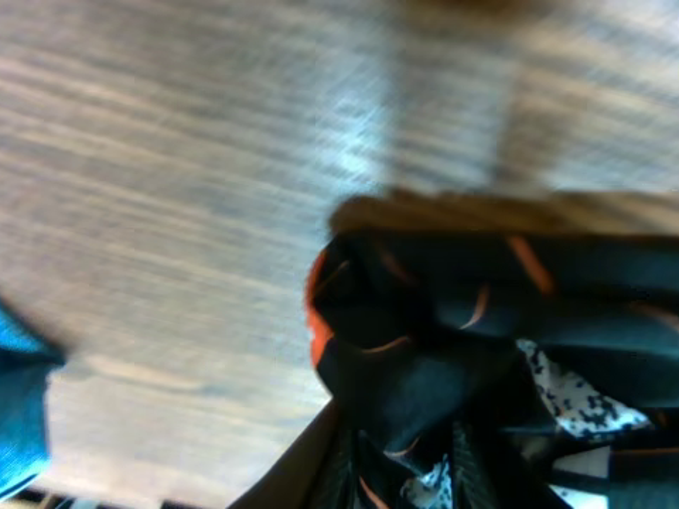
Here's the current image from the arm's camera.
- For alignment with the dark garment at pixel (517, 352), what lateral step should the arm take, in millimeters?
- right by 22 millimeters
